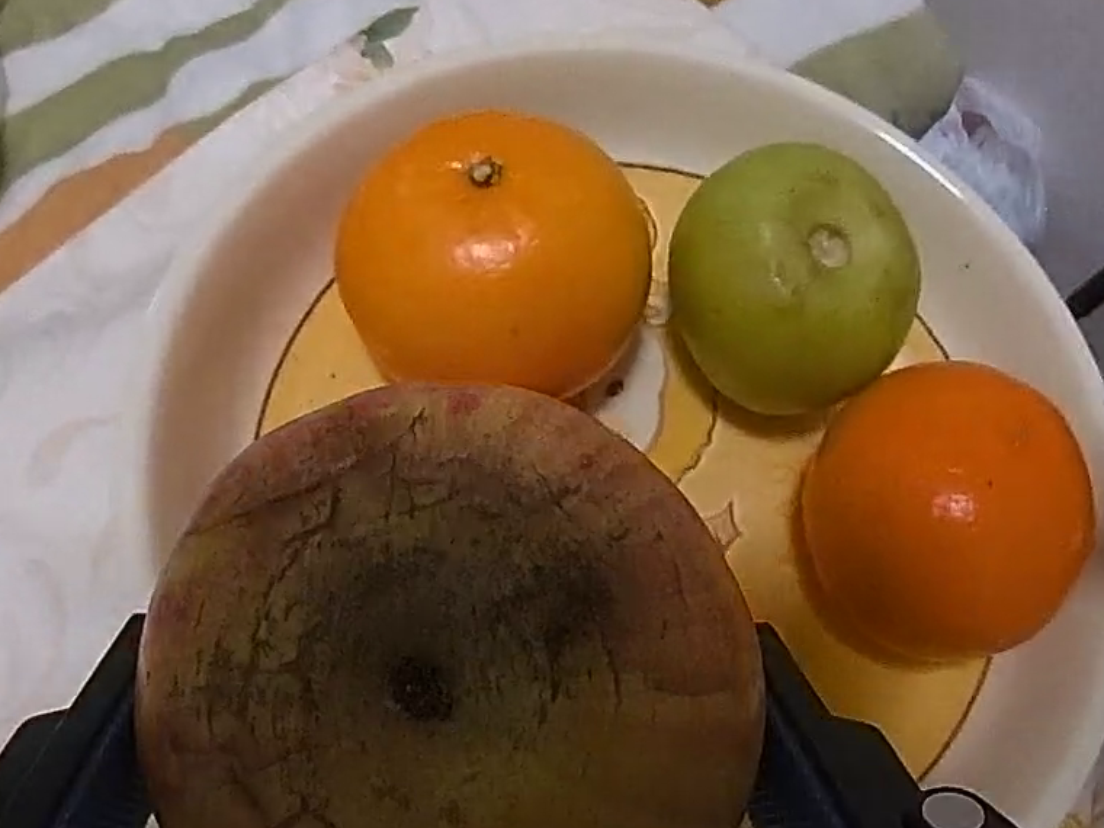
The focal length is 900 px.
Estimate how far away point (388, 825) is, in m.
0.071
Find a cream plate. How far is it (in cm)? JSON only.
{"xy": [254, 340], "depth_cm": 17.3}
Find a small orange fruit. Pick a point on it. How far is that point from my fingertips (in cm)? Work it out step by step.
Where the fingertips would meet: at (454, 633), depth: about 13.1 cm
Small orange fruit: at (497, 247), depth: about 14.5 cm
Ahead = object depth - fingertip depth = 14.5 - 13.1 = 1.4 cm
Right of the fingertips: about 0.7 cm
Down from the fingertips: about -6.0 cm
Total distance = sqrt(ahead^2 + right^2 + down^2) = sqrt(1.4^2 + 0.7^2 + (-6.0)^2) = 6.2 cm
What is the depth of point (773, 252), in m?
0.149
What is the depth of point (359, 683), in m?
0.076
